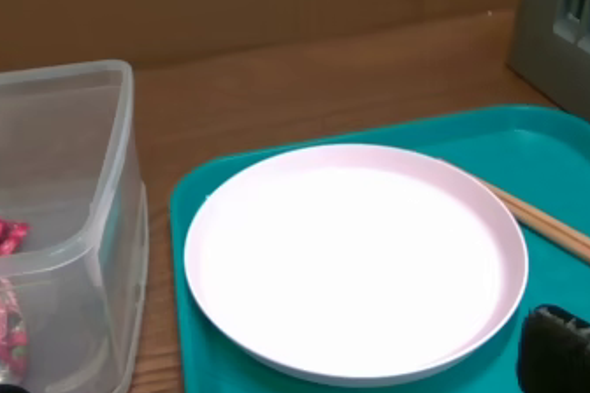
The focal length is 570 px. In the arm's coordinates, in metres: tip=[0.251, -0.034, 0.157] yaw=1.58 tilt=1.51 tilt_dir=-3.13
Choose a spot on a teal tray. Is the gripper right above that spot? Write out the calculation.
Teal tray: at (525, 148)
Going straight down, the gripper lands: below the image
Error right in the image ≈ 0.190 m
Error up in the image ≈ 0.286 m
Image right, in the arm's axes = (cos(yaw), sin(yaw)) = (cos(1.58), sin(1.58)) = (-0.009, 1.000)
Image up, in the arm's axes = (-sin(yaw), cos(yaw)) = (-1.000, -0.009)
Move = error right × image right + error up × image up = 0.190 × (-0.009, 1.000) + 0.286 × (-1.000, -0.009) = (-0.288, 0.187) m
New position = tip + move = (0.251, -0.034) + (-0.288, 0.187) = (-0.037, 0.153) m
Length of the move = √((-0.288)² + 0.187²) = 0.343 m
Lined up (within 0.02 m)? 0.343 ≥ 0.02, so no
